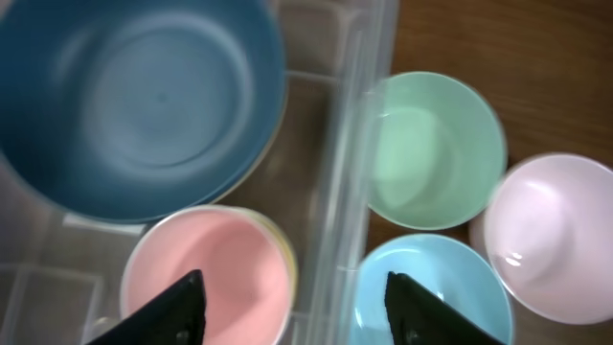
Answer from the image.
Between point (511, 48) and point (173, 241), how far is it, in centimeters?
I'd say 33.1 centimeters.
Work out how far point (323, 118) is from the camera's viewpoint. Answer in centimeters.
Somewhere near 28.0 centimeters.
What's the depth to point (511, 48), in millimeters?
Close to 291 millimeters.
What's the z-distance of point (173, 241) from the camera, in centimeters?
It's 15.0 centimeters away.
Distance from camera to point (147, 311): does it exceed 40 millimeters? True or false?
True.
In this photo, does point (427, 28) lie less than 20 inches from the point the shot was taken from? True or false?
True.
